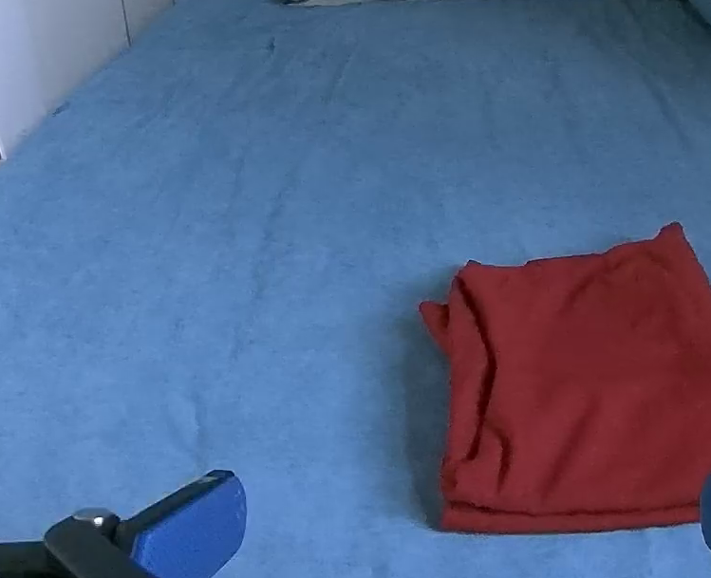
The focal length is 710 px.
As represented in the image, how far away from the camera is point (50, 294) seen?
673mm

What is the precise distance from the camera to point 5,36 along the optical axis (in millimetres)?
1233

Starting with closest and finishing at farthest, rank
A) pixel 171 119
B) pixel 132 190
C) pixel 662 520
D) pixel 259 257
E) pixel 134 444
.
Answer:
pixel 662 520
pixel 134 444
pixel 259 257
pixel 132 190
pixel 171 119

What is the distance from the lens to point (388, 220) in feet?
2.346

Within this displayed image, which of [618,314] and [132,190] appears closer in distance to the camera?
[618,314]

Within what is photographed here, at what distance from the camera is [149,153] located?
2.992 feet

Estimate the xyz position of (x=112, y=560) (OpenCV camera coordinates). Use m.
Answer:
(-0.034, 0.036, 0.090)

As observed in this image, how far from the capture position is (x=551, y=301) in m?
0.545

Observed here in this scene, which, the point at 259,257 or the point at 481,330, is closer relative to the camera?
the point at 481,330

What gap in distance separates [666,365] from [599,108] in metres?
0.530

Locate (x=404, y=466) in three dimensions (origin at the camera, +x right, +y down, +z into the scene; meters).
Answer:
(0.031, 0.116, 0.462)

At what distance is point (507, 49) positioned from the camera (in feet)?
3.715

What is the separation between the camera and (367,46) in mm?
1199

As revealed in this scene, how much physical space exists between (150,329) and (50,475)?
0.166 m

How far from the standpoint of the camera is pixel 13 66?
1.267 metres

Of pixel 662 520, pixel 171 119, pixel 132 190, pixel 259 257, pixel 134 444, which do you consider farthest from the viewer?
pixel 171 119

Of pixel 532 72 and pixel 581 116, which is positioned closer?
pixel 581 116

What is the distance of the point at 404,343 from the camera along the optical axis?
0.561 meters

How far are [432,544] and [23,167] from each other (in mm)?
784

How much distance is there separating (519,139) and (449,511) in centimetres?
54.7

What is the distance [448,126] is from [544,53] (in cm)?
34.3

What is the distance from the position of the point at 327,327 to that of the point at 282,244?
5.59 inches

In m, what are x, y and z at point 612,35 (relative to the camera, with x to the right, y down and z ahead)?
(0.450, -0.467, 1.183)
